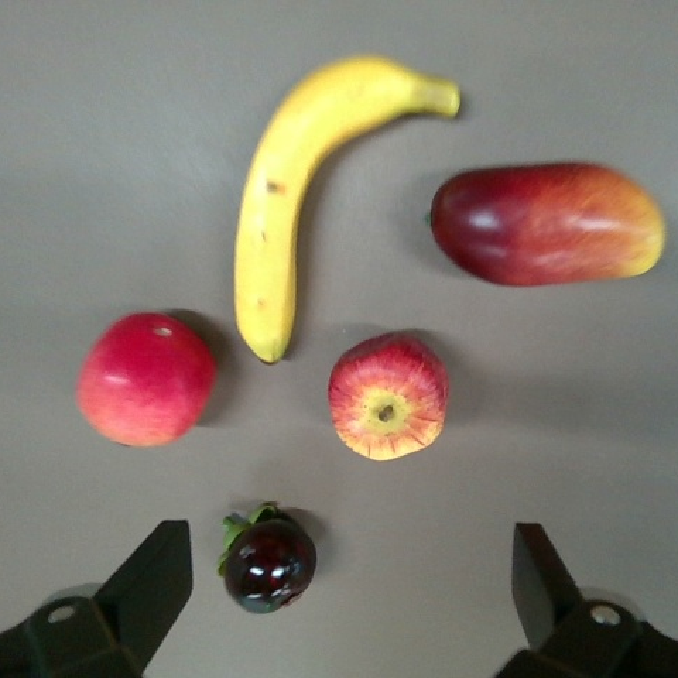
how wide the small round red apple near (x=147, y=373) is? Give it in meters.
0.071 m
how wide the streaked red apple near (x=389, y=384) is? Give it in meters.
0.067 m
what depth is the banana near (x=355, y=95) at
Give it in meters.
0.285 m
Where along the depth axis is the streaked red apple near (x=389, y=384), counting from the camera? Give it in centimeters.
29.0 cm
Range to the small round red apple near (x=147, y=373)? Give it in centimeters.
30.3 cm
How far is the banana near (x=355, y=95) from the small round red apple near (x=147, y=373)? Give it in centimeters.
18.8 cm
